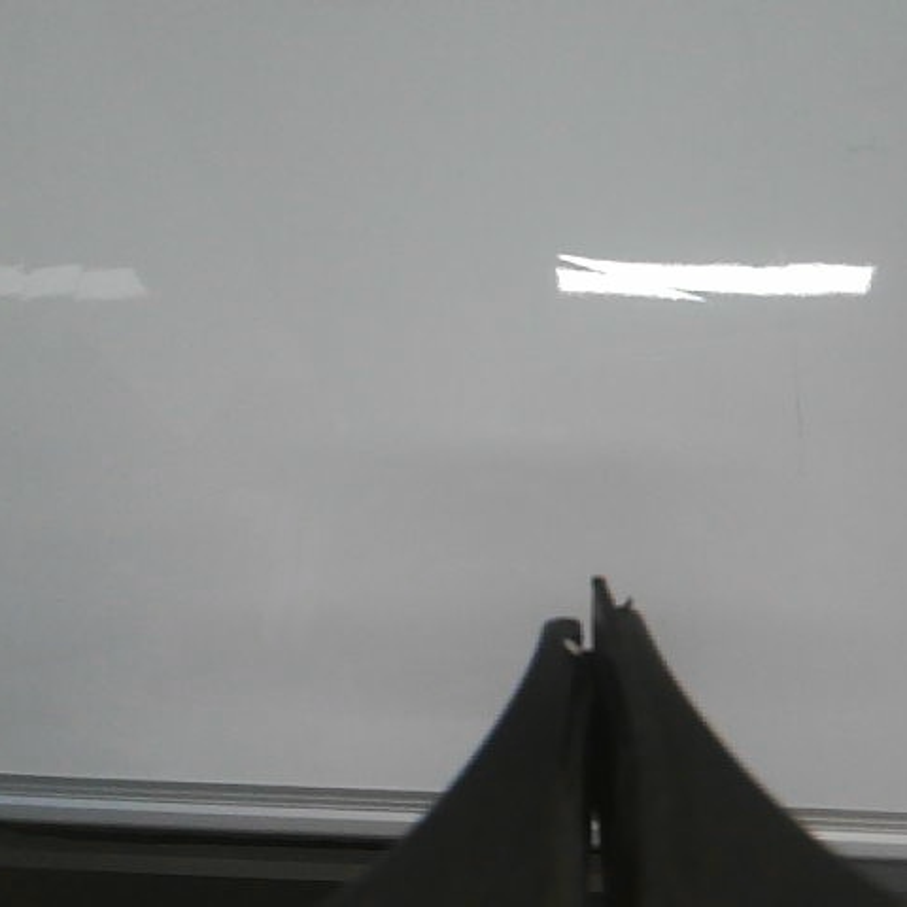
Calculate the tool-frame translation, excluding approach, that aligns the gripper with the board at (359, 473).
Left by 8.9 centimetres, down by 6.9 centimetres.
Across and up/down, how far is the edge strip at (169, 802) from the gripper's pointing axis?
Left by 17.0 centimetres, down by 20.1 centimetres.
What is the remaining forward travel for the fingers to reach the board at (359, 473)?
23.0 centimetres.
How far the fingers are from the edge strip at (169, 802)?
33.2 centimetres.
